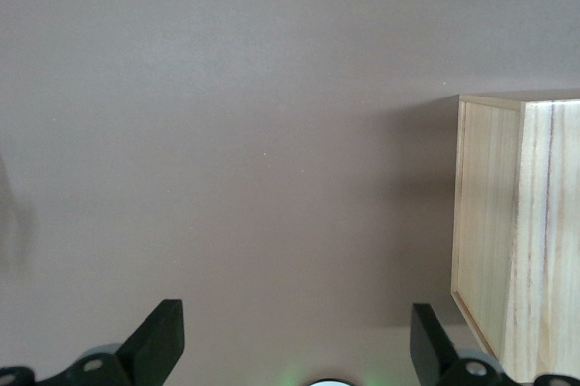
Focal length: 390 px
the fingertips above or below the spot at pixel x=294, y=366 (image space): above
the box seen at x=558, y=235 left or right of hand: right
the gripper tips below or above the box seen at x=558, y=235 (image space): below
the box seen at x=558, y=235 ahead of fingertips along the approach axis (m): 0.265
